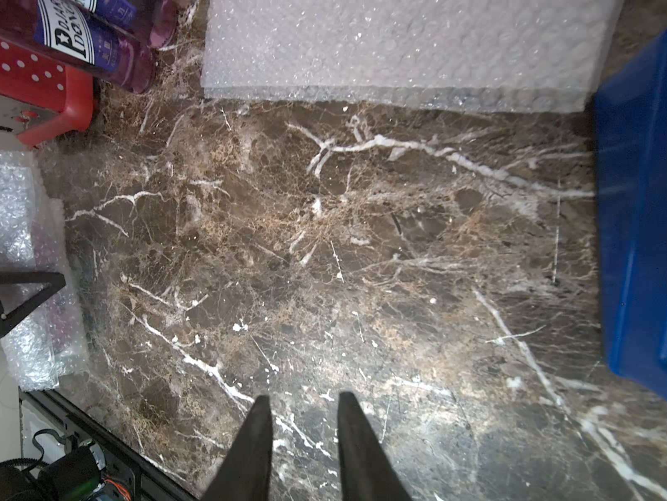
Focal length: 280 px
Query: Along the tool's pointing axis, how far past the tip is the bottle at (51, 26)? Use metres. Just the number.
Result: 0.23
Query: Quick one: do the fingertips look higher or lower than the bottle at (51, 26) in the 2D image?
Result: lower
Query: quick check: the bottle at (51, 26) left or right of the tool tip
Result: left
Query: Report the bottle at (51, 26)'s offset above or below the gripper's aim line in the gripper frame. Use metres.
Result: up: 0.14
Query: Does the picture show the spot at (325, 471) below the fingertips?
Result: yes
